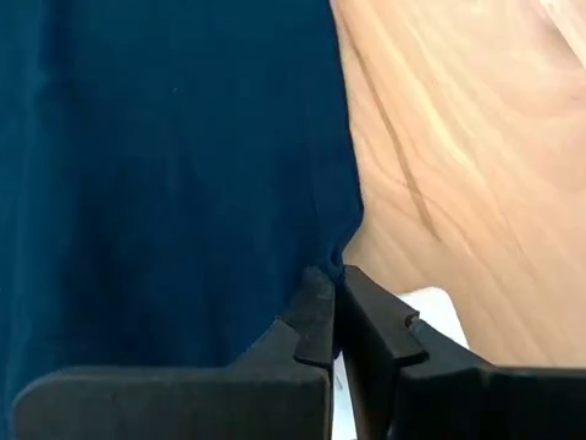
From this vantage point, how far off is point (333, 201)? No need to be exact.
0.13 m from the camera.
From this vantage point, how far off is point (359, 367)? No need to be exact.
0.08 m from the camera.
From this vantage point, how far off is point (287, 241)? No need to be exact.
0.13 m from the camera.
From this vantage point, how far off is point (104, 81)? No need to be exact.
0.16 m from the camera.
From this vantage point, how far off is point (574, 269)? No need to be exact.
0.12 m from the camera.
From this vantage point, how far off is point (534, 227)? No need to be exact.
0.12 m from the camera.
